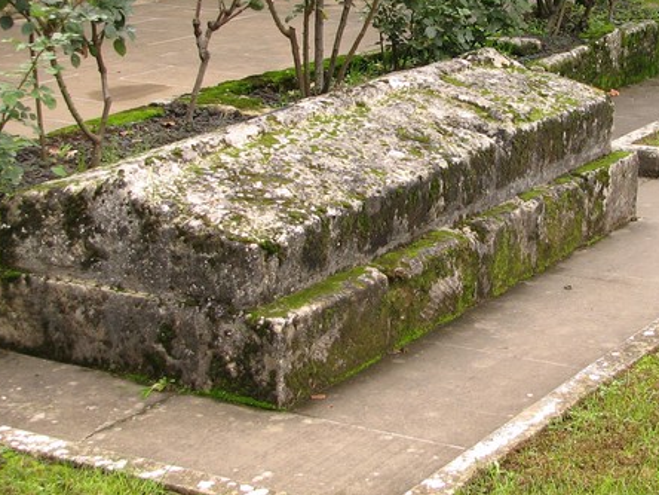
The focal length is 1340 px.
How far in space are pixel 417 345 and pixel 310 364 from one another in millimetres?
499

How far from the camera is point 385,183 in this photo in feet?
12.6

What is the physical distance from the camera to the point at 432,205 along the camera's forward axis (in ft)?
13.2

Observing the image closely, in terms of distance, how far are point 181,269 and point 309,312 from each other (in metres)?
0.35

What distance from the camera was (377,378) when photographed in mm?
3653

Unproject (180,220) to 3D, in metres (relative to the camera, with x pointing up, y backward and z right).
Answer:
(0.07, -3.47, -0.38)

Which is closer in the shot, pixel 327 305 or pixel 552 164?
pixel 327 305

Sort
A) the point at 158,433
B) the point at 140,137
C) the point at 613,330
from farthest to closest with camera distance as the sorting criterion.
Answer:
the point at 140,137 > the point at 613,330 > the point at 158,433

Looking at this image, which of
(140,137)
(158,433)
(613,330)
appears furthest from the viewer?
(140,137)

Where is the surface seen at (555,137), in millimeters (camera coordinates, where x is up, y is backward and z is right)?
(382, -4618, 789)

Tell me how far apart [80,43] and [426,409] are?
182 cm

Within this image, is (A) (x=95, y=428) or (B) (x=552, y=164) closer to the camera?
(A) (x=95, y=428)

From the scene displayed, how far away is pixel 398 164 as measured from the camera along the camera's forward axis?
397 centimetres

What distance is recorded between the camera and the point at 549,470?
2.97 metres

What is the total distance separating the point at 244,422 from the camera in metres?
3.36

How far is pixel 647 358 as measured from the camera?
11.7 feet

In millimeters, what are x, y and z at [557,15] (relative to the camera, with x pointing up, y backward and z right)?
(1214, -6914, 1192)

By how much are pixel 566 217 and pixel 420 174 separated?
877 mm

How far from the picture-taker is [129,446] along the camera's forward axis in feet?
10.6

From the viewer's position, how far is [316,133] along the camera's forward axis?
13.2ft

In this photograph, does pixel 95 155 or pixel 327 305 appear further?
pixel 95 155

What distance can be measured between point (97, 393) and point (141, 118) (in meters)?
1.70

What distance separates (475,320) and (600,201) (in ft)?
3.29
